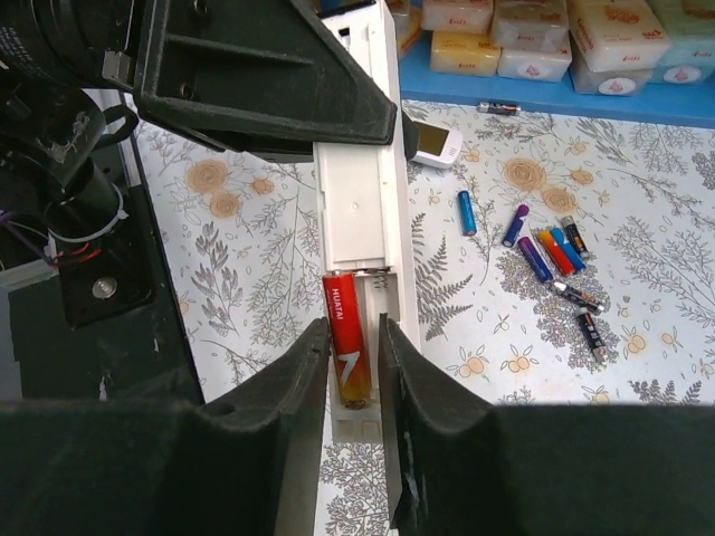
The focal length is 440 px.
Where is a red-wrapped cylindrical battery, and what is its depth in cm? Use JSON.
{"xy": [341, 295], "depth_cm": 13.8}
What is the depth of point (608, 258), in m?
0.377
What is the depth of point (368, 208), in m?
0.144
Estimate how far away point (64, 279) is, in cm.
36.2
